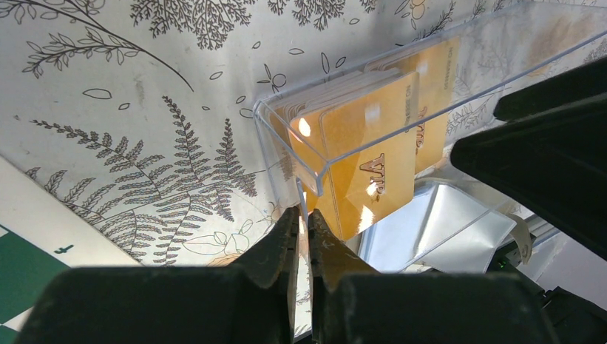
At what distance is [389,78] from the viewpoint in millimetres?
148

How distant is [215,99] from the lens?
0.138 m

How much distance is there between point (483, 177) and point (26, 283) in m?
0.202

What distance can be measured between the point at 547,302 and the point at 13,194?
1.681 feet

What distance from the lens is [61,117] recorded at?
0.114m

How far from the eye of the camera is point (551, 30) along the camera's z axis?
9.24 inches

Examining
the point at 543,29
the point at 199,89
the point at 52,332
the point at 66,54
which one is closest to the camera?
the point at 52,332

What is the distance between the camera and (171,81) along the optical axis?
0.126 meters

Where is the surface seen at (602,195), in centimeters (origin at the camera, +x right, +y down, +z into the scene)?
(10.3, 0.8, 10.7)

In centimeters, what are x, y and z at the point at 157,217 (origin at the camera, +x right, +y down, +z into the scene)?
(-7.1, 2.2, 15.4)

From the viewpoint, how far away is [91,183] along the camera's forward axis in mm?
130

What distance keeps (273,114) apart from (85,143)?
0.074 meters

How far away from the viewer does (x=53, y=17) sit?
0.100 m

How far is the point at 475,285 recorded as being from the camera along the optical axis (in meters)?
0.032

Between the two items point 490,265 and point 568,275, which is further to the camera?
point 568,275

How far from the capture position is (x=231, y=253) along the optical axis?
19.0 cm

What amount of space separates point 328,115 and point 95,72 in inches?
3.45

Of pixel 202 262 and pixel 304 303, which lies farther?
pixel 304 303

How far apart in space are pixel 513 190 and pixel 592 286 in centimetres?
71.3

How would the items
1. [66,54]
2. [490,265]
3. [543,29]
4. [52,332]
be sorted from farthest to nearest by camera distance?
1. [490,265]
2. [543,29]
3. [66,54]
4. [52,332]

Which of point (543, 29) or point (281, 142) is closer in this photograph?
point (281, 142)

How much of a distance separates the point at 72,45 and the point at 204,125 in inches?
2.09

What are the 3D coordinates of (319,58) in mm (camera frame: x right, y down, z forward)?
(7, -54, 152)
